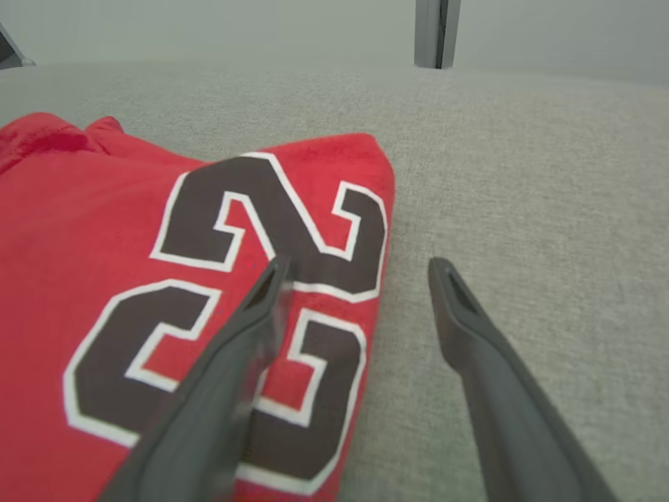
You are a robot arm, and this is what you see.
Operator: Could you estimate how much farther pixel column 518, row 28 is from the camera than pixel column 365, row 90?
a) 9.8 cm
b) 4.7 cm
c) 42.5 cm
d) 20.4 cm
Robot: d
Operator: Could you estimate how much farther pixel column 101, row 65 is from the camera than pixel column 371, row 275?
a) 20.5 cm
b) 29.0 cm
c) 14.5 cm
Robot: b
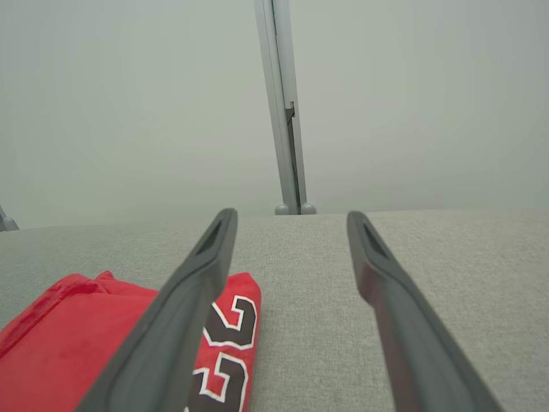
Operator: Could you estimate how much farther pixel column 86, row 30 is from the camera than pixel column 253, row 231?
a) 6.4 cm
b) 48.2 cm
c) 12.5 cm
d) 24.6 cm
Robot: d
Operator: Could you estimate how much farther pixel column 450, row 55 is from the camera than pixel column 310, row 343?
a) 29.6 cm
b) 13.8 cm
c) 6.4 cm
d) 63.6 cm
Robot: a
